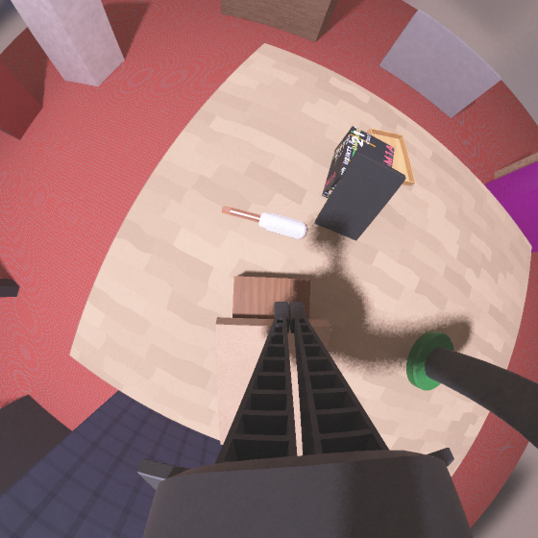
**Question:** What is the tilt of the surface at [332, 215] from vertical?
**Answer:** 29°

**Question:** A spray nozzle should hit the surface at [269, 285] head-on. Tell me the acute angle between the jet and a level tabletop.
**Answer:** 90°

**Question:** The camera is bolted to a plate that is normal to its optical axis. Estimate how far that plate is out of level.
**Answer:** 8°

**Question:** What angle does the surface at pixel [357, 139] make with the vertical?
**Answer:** 90°

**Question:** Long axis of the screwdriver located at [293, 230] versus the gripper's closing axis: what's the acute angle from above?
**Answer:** 14°

